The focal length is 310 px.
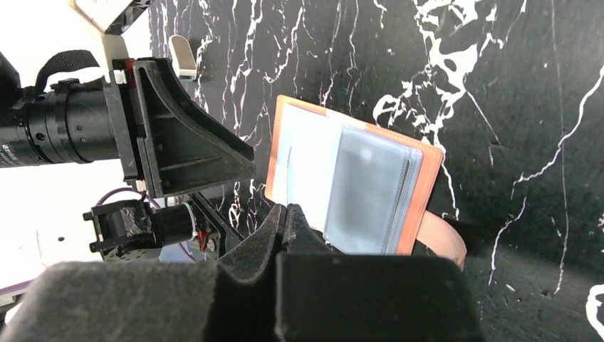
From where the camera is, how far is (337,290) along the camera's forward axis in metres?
0.032

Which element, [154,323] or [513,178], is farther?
[513,178]

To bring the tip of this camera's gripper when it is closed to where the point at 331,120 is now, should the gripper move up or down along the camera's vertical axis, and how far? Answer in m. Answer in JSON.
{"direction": "up", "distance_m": 0.058}

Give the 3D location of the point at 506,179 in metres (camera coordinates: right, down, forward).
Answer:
(0.106, 0.003, 0.158)

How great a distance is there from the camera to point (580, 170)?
0.135 meters

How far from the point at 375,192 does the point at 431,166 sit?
0.041m

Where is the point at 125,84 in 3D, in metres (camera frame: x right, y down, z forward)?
(-0.123, -0.062, 0.212)

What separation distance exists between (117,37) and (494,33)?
0.237 m

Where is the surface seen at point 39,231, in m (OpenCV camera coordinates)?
(-0.333, 0.072, 0.386)

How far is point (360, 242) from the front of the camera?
8.84 inches

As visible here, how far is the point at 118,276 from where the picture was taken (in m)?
0.033

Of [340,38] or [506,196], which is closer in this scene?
[506,196]

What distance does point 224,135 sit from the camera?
29.2 centimetres

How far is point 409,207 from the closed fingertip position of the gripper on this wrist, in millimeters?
88

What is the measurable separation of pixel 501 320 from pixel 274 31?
282 mm

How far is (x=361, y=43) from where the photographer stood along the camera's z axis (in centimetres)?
21.6

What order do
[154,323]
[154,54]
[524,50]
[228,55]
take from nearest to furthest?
[154,323]
[524,50]
[228,55]
[154,54]

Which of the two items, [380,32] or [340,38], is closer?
[380,32]

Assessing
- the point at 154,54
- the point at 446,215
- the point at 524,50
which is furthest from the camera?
the point at 154,54

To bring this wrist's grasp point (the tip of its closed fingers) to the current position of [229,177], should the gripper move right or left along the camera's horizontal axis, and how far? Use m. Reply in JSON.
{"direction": "left", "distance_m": 0.054}

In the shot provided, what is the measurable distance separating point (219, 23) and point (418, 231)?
1.085 feet

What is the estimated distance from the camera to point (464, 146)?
0.172 metres

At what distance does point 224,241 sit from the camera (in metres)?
0.452

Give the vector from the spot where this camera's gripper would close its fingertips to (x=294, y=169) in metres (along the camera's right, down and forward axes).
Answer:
(0.001, -0.022, 0.124)

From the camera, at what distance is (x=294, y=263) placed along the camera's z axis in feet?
0.110

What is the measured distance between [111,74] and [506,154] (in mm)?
245

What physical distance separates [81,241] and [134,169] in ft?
0.854
